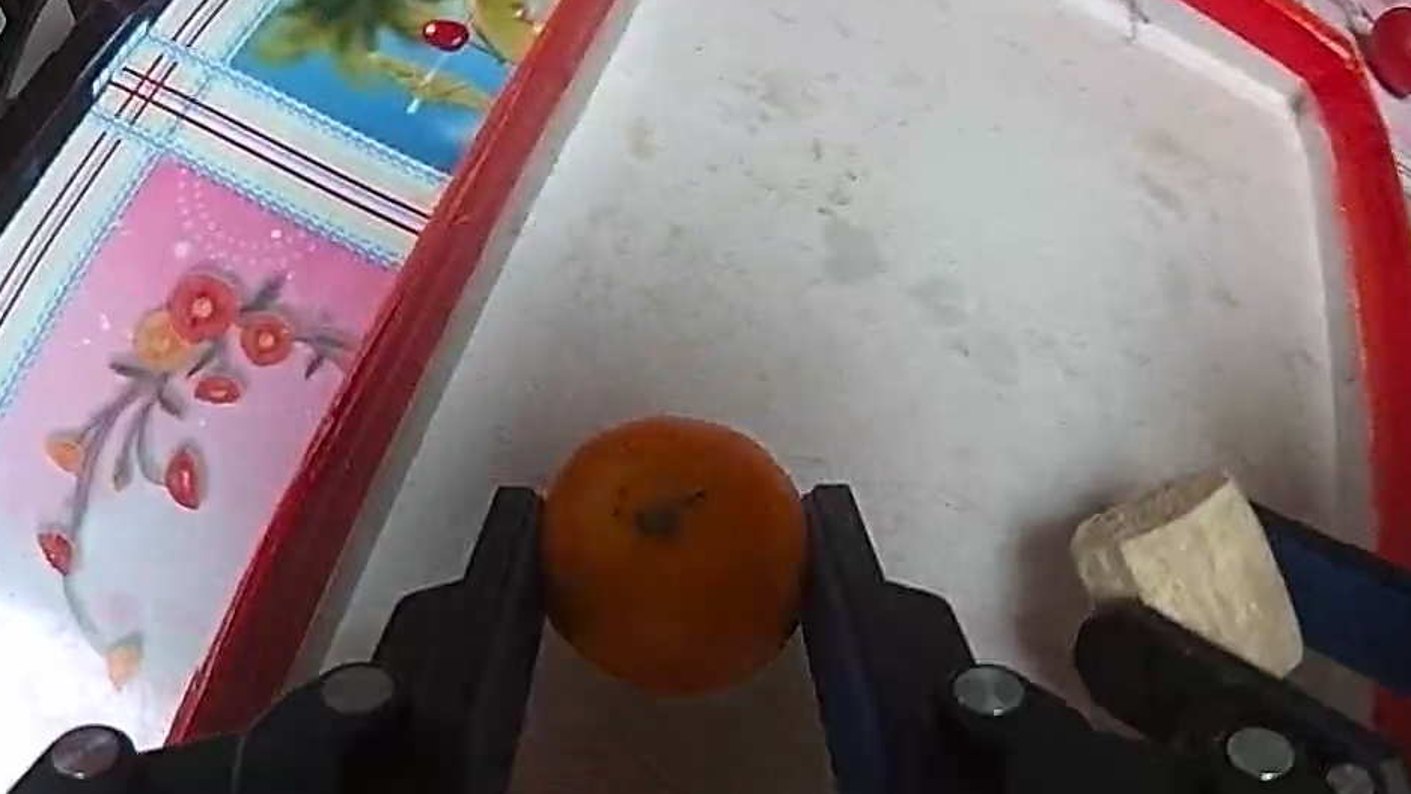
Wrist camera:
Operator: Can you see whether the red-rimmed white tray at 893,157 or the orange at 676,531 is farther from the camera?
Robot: the red-rimmed white tray
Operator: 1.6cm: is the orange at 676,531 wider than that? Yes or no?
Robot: yes
